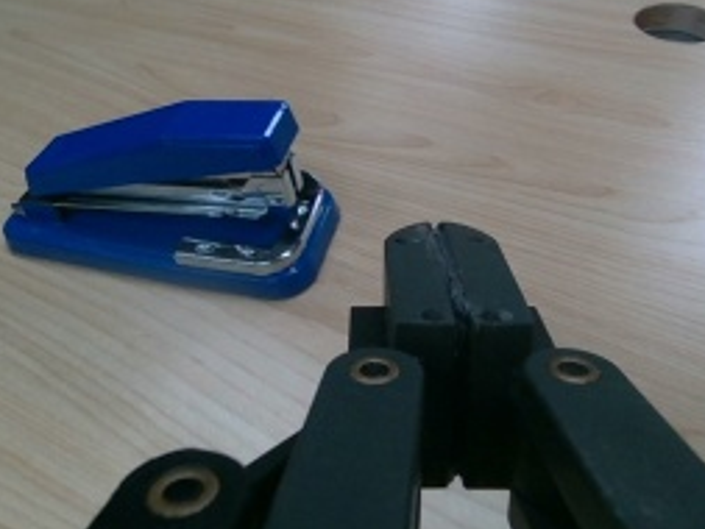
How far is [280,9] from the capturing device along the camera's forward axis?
0.393 m

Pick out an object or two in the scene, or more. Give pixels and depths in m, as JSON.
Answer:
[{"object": "stapler", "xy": [176, 199], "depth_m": 0.238}]

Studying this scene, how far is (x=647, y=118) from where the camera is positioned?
27.5 centimetres

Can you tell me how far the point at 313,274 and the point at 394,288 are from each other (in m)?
0.146

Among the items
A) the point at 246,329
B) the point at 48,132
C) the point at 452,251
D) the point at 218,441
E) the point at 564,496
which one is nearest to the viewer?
the point at 564,496

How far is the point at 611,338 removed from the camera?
199 mm

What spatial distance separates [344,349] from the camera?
0.688ft

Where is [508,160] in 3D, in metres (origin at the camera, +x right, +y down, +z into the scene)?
(0.070, -0.047, 0.266)

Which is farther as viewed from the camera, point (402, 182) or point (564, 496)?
point (402, 182)

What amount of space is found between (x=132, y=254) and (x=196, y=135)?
6.1cm

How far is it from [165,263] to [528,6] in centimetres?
27.1

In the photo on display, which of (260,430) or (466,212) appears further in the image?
(466,212)

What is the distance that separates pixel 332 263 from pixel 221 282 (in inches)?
1.68

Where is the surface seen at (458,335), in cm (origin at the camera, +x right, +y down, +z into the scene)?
(1.3, 0.9, 7.6)

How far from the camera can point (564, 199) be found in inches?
9.70

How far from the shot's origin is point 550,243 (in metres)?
0.231

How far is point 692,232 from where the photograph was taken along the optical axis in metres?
0.226

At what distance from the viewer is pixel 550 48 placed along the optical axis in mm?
326
